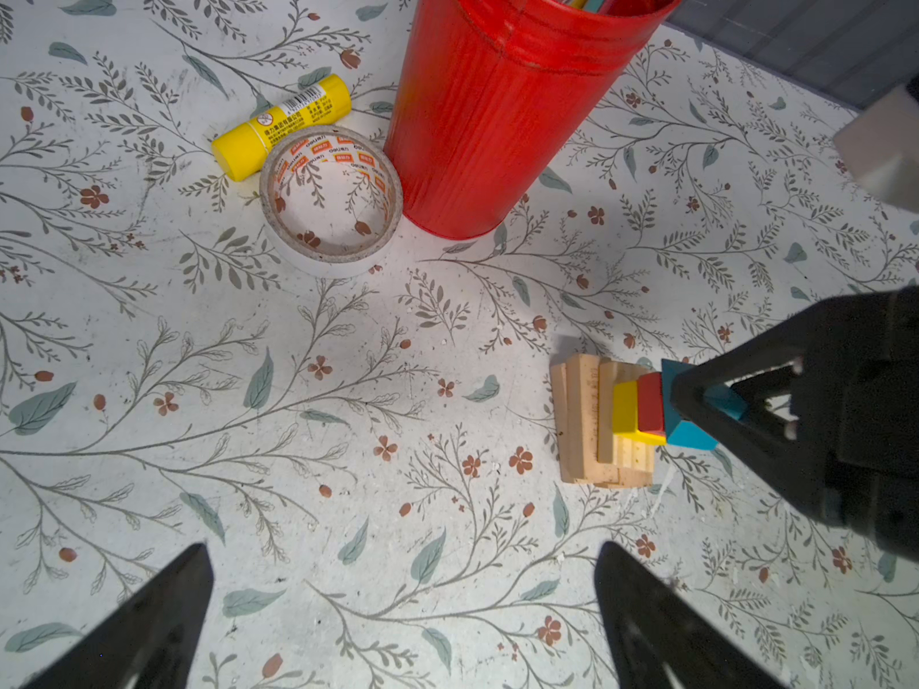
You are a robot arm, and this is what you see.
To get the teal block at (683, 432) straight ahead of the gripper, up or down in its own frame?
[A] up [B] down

B

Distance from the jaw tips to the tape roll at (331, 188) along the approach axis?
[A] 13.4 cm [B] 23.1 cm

B

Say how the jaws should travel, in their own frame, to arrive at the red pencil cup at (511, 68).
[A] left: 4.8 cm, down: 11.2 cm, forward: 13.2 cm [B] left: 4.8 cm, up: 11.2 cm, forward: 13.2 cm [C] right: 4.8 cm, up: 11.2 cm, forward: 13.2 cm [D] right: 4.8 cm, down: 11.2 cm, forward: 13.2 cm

C

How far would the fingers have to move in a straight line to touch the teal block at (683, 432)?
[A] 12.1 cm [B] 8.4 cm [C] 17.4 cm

C

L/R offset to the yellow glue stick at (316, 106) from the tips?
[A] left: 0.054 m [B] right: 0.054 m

A

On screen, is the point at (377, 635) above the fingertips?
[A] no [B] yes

A

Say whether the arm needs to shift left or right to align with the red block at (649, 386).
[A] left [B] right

B

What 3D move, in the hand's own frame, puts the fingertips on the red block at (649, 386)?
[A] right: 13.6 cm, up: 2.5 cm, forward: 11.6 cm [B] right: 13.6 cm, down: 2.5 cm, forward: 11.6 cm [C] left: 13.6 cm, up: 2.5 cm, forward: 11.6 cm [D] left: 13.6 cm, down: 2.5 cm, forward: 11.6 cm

B

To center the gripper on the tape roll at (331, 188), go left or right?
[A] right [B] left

B

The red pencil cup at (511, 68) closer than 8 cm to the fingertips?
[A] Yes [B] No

B

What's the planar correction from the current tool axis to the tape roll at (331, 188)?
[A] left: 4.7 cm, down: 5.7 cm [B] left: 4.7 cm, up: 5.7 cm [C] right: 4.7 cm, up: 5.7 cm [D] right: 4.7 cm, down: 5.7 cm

B

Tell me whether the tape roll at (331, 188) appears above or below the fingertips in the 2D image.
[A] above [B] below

A

